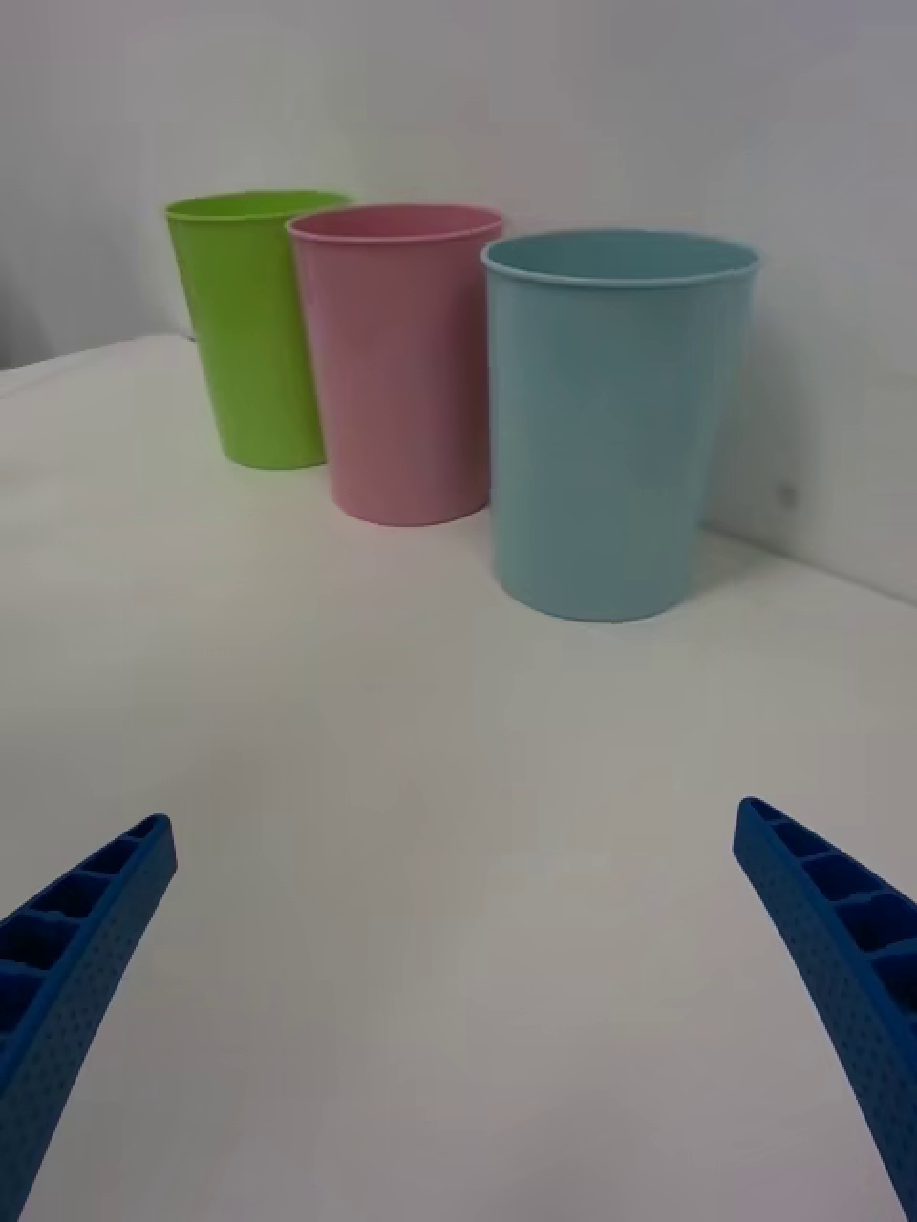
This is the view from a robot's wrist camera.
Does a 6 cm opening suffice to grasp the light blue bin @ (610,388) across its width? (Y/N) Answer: N
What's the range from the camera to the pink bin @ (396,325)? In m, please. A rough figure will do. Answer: 0.53 m
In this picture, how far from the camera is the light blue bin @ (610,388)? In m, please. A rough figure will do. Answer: 0.42 m
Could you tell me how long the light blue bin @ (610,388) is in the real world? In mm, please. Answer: 266 mm
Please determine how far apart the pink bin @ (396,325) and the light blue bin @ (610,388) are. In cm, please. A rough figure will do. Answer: 19 cm
